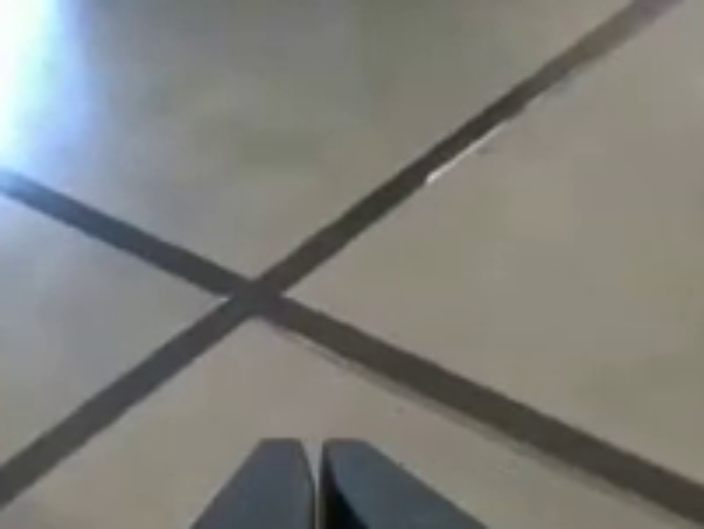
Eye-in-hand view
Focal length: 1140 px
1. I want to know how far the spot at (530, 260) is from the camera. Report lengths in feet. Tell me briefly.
The spot at (530, 260) appears at a camera distance of 7.1 feet.
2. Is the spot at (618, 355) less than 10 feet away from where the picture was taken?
yes
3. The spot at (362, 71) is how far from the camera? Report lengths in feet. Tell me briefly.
Looking through the camera, the spot at (362, 71) is about 9.3 feet away.
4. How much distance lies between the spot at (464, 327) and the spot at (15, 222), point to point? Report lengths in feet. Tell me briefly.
The Euclidean distance from the spot at (464, 327) to the spot at (15, 222) measures 3.3 feet.
